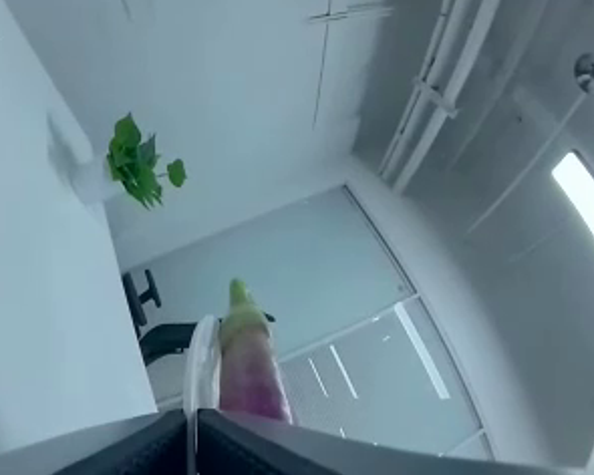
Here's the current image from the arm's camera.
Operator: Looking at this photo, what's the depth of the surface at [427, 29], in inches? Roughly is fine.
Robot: 86
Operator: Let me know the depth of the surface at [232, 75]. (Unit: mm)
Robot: 1626
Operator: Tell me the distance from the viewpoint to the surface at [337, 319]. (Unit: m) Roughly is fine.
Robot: 2.28
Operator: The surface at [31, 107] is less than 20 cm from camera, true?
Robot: No.
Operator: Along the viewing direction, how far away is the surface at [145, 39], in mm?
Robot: 1167
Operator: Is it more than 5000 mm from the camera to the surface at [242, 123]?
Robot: No.
